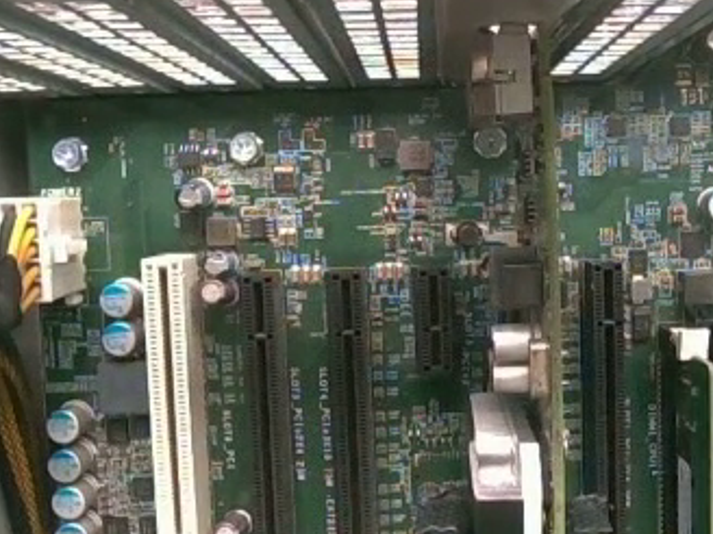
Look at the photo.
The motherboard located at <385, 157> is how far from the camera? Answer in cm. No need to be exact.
About 21 centimetres
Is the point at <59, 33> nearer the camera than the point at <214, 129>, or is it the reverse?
The point at <59, 33>
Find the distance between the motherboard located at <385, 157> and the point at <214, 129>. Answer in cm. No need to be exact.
About 4 centimetres
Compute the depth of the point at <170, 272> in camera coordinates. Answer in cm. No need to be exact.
About 20 centimetres
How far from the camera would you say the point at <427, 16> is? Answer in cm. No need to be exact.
About 13 centimetres
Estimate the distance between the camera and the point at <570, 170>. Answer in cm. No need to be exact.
About 20 centimetres
